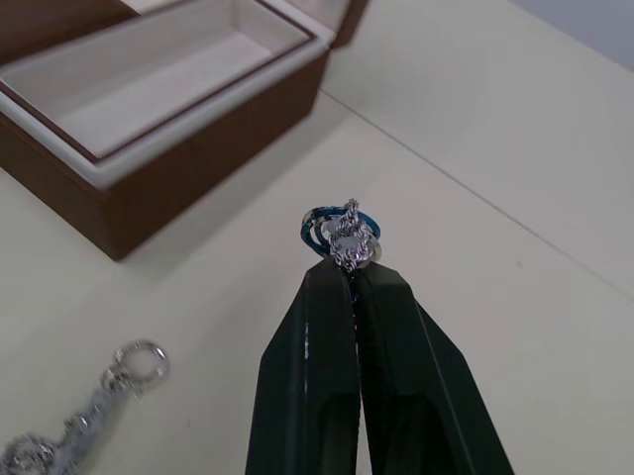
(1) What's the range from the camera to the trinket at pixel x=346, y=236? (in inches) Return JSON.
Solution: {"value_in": 3.6}
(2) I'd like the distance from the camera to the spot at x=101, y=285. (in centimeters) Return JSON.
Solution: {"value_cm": 16.3}
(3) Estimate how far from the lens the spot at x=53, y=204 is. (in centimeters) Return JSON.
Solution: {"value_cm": 17.0}
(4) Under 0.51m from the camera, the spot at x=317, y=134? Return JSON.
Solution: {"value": true}
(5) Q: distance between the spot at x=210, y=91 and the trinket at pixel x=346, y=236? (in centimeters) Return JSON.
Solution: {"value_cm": 11.4}
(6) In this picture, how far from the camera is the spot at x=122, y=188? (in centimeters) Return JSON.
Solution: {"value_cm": 14.6}
